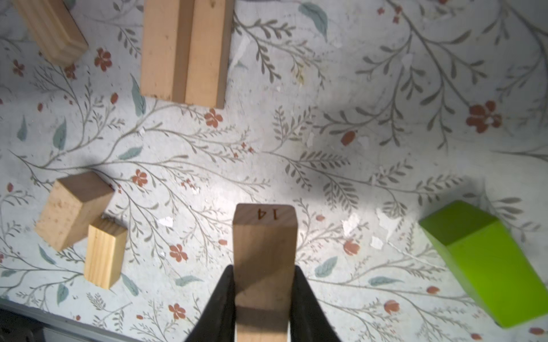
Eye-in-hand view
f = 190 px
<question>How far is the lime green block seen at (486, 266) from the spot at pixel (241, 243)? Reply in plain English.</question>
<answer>A straight line from the lime green block seen at (486, 266) to the spot at pixel (241, 243) would be 14.1 centimetres long.</answer>
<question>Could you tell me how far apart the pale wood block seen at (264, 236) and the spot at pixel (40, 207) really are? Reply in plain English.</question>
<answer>The pale wood block seen at (264, 236) and the spot at pixel (40, 207) sit about 27.4 centimetres from each other.</answer>
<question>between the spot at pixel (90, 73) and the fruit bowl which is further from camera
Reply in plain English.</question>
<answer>I don't see a fruit bowl.</answer>
